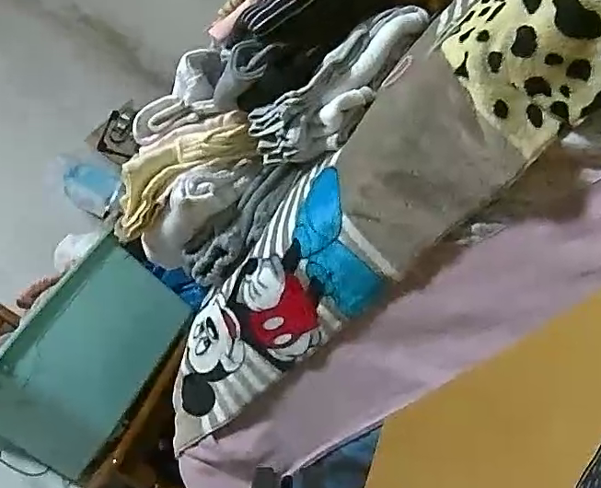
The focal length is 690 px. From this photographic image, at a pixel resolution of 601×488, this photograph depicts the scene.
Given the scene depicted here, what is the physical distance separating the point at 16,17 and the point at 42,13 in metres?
0.14

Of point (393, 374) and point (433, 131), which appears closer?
point (433, 131)

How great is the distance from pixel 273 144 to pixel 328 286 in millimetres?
196

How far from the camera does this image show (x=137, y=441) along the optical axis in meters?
1.36

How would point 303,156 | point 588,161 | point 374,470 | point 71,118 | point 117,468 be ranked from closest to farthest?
point 588,161
point 374,470
point 303,156
point 117,468
point 71,118

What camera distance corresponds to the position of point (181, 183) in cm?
82.0

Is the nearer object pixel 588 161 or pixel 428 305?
pixel 588 161

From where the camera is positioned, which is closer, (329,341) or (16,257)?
(329,341)

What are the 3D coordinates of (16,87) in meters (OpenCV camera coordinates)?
(-1.065, -0.616, 2.394)

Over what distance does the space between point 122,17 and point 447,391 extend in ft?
8.51

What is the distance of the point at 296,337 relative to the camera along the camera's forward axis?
756mm

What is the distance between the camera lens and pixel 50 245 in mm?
2072

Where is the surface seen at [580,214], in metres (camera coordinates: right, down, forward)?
(0.244, -0.030, 0.565)

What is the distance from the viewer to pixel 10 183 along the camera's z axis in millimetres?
2127

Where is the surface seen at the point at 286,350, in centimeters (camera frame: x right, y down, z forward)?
(-1.6, 12.0, 77.0)

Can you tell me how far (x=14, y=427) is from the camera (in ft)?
4.64

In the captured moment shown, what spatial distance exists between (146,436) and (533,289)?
40.30 inches

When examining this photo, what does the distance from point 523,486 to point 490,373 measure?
15.1 centimetres

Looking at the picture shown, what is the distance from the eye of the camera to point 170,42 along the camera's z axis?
279.4cm

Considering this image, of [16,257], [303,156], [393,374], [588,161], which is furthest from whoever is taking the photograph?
[16,257]

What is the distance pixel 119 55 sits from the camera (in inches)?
111.36

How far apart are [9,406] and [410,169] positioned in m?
1.12

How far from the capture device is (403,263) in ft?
2.16
